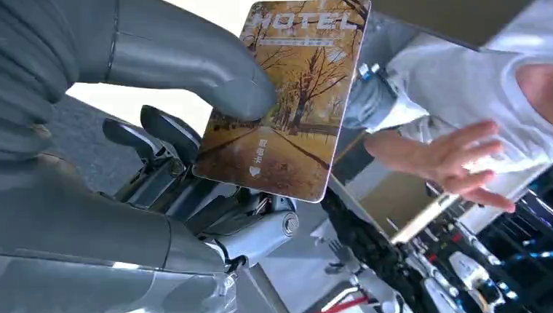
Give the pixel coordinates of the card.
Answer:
[289, 100]

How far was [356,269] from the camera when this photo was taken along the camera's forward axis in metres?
1.745

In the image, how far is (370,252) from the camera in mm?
1842

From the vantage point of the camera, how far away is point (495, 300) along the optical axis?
3.369 m

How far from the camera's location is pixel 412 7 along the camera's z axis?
30.2 centimetres

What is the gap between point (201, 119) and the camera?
465 mm

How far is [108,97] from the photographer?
36.1 centimetres

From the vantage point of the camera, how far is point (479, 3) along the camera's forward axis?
261 mm
